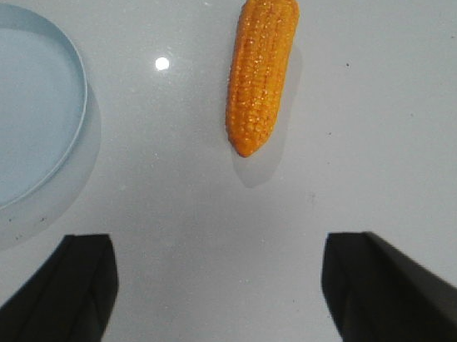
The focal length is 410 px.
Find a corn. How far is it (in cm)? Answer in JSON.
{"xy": [270, 11], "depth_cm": 31.3}
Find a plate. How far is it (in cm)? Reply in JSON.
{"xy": [17, 81], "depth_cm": 34.4}
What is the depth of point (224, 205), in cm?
30.8
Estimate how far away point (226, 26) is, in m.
0.360
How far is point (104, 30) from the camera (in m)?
0.360
